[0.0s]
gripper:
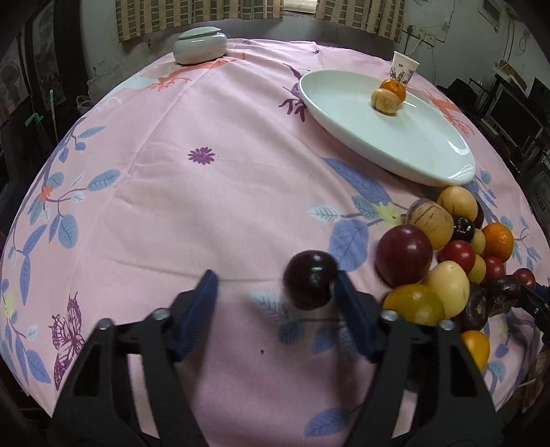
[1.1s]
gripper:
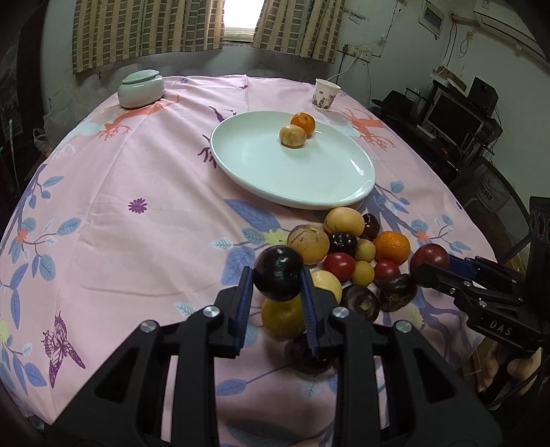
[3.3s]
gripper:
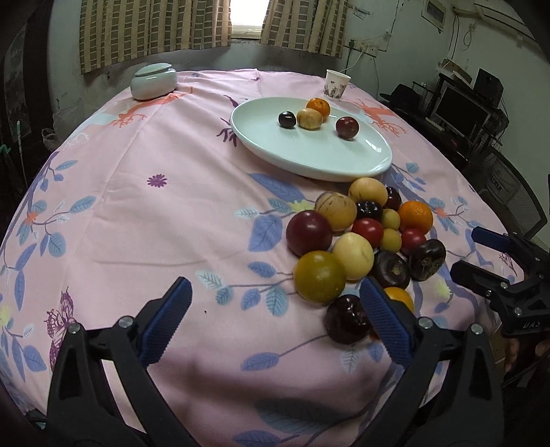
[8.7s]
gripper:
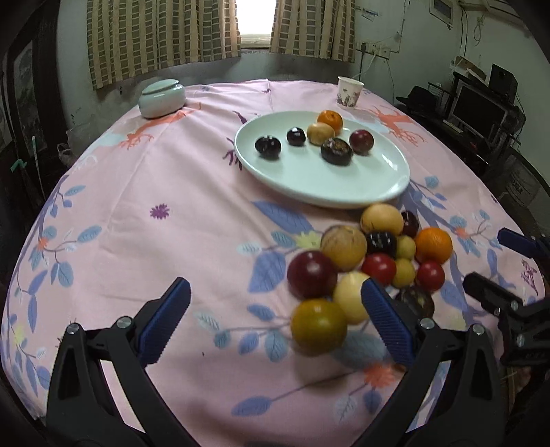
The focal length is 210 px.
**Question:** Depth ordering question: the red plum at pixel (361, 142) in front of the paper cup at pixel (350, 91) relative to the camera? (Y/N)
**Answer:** Y

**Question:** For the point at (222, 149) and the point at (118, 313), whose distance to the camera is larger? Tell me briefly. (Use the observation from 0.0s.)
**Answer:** It's the point at (222, 149).

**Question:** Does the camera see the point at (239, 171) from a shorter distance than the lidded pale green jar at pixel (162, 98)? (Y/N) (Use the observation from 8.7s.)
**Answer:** Y

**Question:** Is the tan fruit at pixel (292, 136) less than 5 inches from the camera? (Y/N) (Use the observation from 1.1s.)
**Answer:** N

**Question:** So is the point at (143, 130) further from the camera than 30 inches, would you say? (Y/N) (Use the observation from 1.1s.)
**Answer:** N

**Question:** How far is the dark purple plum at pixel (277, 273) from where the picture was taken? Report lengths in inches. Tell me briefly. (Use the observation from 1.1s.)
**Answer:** Depth: 4.7 inches.

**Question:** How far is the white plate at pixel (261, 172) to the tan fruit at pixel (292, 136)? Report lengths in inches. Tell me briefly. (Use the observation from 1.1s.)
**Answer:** 3.7 inches or so.

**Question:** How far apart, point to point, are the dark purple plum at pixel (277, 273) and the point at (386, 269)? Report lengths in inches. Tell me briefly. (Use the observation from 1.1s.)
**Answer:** 5.5 inches

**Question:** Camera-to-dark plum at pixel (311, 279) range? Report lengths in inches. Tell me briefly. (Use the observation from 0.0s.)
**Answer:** That's 4.1 inches.

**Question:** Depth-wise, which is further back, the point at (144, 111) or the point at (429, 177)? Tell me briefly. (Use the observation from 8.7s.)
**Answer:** The more distant is the point at (144, 111).

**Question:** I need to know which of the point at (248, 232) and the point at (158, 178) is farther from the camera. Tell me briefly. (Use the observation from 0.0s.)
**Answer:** My answer is the point at (158, 178).

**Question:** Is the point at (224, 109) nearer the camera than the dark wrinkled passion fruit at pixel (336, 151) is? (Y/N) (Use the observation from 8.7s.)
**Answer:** N

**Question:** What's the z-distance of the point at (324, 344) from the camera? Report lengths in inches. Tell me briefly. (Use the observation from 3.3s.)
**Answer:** 5.0 inches from the camera.

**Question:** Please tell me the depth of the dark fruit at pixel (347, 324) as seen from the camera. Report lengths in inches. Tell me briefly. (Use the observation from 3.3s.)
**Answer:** Its depth is about 4.8 inches.

